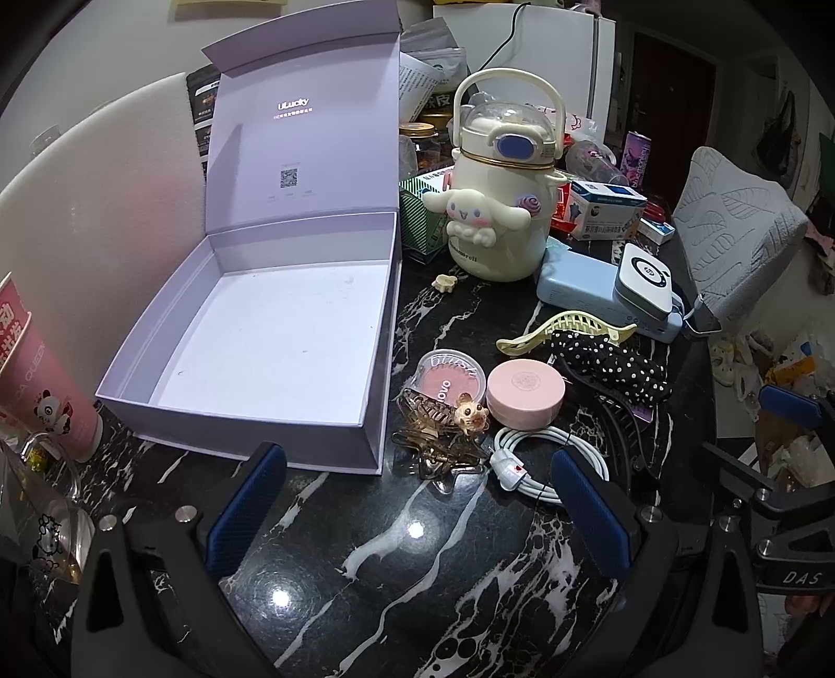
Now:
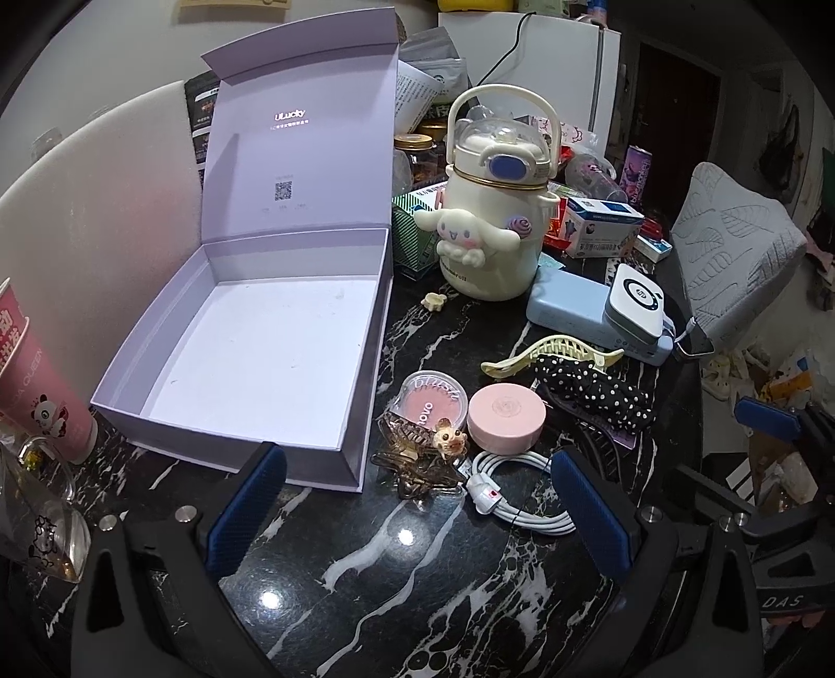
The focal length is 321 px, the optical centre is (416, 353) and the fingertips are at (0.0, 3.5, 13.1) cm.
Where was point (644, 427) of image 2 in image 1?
[660, 400]
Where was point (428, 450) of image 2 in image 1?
[448, 429]
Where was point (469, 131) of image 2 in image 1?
[474, 114]
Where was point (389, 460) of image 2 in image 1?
[410, 439]
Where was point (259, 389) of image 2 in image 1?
[271, 374]
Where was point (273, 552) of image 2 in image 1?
[290, 542]
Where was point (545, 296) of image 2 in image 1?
[555, 275]
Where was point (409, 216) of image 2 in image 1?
[417, 199]
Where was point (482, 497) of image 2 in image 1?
[507, 472]
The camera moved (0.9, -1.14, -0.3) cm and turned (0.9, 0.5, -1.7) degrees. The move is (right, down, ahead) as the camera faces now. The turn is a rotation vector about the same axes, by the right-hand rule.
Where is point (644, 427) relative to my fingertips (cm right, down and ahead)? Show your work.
In image 1: (660, 400)
Lens distortion: too large to triangulate
Estimated depth ~ 17.5 cm
Right of the camera ~ 15.6 cm
Down from the camera ~ 5.1 cm
From the fingertips = (right, down, depth) - fingertips = (15.6, 5.1, 17.5) - (0.0, 3.5, 13.1) = (15.6, 1.6, 4.4) cm
If I closed now, would that point be between the fingertips? no
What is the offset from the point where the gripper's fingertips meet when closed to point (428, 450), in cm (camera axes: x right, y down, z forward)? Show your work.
In image 1: (448, 429)
Lens distortion: too large to triangulate
Estimated depth ~ 18.2 cm
Right of the camera ~ 0.7 cm
Down from the camera ~ 5.7 cm
From the fingertips = (right, down, depth) - fingertips = (0.7, 5.7, 18.2) - (0.0, 3.5, 13.1) = (0.7, 2.2, 5.1) cm
If I closed now, would that point be between the fingertips? no
